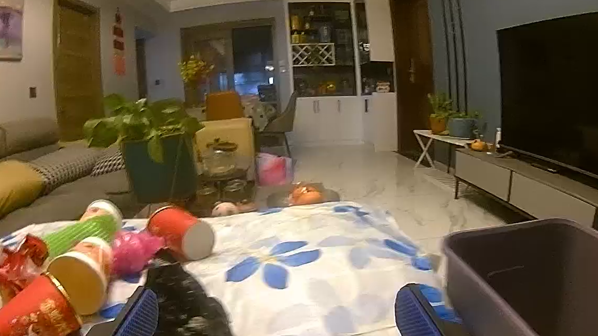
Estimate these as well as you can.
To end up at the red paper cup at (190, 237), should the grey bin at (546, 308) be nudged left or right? Left
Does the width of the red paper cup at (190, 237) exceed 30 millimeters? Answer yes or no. Yes
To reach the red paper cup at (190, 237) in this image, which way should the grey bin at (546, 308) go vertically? Up
